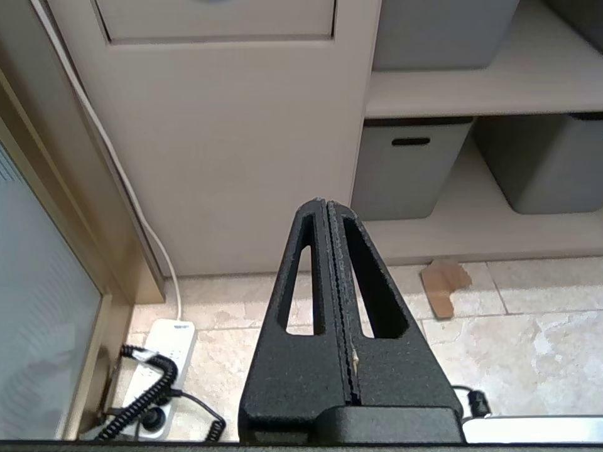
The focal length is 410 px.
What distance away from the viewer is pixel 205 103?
1.987 ft

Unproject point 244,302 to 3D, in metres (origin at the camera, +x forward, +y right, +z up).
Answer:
(0.929, -0.133, -0.175)

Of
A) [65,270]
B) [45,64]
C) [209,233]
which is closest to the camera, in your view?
[45,64]

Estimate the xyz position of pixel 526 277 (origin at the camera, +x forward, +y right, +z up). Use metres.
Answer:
(0.993, 0.535, -0.122)

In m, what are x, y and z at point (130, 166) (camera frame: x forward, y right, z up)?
(0.683, -0.289, 0.100)

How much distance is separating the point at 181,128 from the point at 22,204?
0.249m

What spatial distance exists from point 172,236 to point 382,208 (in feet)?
1.617

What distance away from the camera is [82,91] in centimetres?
53.4

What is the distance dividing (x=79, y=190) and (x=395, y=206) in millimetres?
679

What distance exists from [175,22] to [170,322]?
1.917ft

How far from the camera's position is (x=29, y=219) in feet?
1.882

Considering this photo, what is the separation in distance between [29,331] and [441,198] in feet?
3.116

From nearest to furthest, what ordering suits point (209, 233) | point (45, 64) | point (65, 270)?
point (45, 64) → point (65, 270) → point (209, 233)

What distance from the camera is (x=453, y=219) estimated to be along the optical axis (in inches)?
41.38

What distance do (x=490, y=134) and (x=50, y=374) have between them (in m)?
1.161

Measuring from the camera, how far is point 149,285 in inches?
34.40

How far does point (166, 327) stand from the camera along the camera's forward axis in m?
0.849

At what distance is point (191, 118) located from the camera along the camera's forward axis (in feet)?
2.042

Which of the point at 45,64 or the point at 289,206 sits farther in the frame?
the point at 289,206

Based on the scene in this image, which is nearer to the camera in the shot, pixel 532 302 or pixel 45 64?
pixel 45 64

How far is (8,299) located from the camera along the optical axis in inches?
20.89

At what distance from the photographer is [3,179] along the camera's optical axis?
0.522 m

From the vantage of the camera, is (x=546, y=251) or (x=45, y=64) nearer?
(x=45, y=64)
